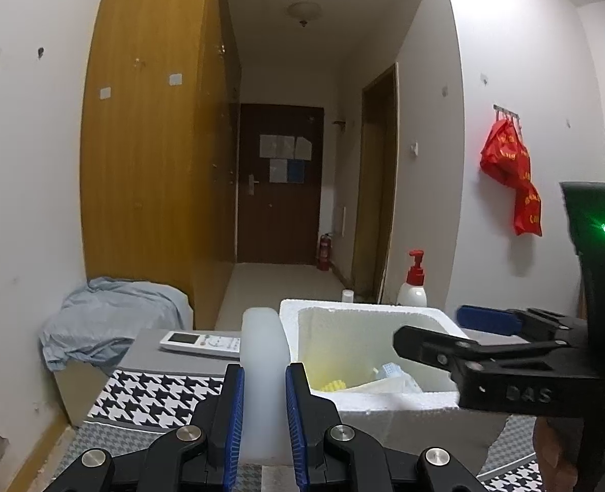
- Give me the depth of the remote control at x=199, y=343.
- Roughly 0.50 meters
- Looking at this photo, would you say the point at x=399, y=43 is nearer to the camera than the white foam box at x=368, y=410? Return a boolean.
- False
- Which of the two, the point at x=459, y=292 or the translucent white soft block at x=262, y=376, is further from the camera?
- The point at x=459, y=292
- what depth is the point at x=292, y=232 at
- Roughly 4.04 meters
- Report the point-to-point distance between the point at x=307, y=98 and the remote control at x=199, y=343.
- Roughly 3.86 meters
- For this photo, is the point at x=220, y=309 or the point at x=394, y=253 closer to the camera?
- The point at x=394, y=253
